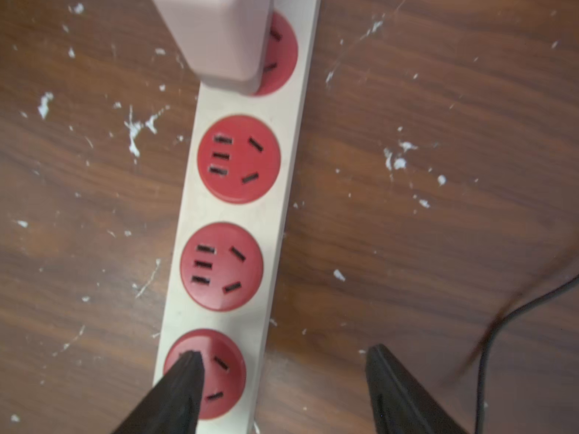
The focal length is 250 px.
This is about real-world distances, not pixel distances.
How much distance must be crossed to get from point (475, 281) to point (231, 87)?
14.8cm

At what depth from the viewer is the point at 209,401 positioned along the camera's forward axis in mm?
102

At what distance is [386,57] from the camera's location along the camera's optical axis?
0.136 metres

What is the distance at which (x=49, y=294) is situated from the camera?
0.460 feet

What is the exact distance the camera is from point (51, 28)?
14.1 centimetres

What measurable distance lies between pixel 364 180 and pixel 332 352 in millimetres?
87

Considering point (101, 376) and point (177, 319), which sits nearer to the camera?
point (177, 319)

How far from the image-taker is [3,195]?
141mm

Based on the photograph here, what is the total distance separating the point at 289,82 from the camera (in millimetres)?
111

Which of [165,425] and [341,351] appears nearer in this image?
[165,425]

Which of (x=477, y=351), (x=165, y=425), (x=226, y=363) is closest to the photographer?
(x=165, y=425)

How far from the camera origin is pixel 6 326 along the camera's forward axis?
14.1cm

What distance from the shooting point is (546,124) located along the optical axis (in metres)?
0.134

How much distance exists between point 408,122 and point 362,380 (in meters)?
0.130

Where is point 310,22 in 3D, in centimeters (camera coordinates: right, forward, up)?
(0.9, 11.4, 8.2)

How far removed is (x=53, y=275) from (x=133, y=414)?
5.12 inches

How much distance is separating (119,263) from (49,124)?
8.8 centimetres

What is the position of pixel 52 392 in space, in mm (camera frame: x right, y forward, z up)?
(-141, 139, -97)

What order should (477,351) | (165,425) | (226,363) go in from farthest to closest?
(477,351)
(226,363)
(165,425)

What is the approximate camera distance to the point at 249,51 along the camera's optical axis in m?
0.089

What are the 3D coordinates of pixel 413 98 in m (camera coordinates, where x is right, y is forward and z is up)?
(0.065, 0.136, 0.058)

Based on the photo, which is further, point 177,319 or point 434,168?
point 434,168

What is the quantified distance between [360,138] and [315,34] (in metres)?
0.058
